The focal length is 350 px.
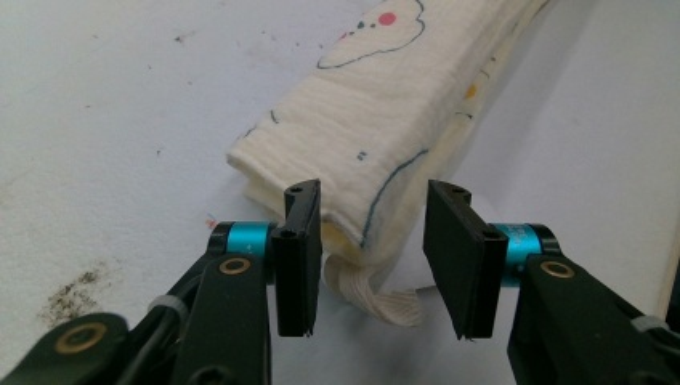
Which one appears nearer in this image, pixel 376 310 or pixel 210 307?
pixel 210 307

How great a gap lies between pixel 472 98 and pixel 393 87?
0.05 m

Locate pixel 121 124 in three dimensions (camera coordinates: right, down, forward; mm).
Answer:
(-112, -35, 176)

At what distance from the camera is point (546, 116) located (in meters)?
0.16

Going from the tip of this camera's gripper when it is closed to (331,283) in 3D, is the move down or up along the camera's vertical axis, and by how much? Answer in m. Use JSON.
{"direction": "down", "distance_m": 0.020}

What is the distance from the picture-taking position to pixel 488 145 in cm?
15.4

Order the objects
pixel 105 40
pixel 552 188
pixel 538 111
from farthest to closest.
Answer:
pixel 105 40, pixel 538 111, pixel 552 188

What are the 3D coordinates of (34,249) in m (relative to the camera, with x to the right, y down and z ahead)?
(-0.126, 0.023, 0.142)

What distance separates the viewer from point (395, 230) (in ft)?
0.38

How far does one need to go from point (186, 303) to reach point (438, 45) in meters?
0.14

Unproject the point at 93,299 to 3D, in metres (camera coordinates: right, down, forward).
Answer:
(-0.092, 0.040, 0.129)

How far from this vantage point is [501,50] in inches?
6.88

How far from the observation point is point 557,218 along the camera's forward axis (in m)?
0.13

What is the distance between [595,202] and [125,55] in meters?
0.26

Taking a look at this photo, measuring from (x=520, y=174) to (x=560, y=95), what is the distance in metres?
0.05

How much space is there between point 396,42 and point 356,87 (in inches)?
1.36

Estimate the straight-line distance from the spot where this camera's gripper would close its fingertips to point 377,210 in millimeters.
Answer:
12

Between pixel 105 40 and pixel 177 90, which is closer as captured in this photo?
pixel 177 90

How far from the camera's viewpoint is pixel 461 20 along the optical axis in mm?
159

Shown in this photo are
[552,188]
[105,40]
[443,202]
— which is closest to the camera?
[443,202]

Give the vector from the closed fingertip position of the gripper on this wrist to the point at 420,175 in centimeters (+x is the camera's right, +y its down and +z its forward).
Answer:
(2.1, -1.4, 1.8)

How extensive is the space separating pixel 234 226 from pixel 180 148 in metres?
0.10

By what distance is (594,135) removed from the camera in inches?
6.07

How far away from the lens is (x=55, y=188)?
158mm

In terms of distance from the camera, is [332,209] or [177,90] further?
[177,90]

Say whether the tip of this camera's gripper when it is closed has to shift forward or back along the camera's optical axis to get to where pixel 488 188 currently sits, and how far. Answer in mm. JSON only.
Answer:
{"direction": "forward", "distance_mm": 30}

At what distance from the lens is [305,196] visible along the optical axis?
0.09 metres
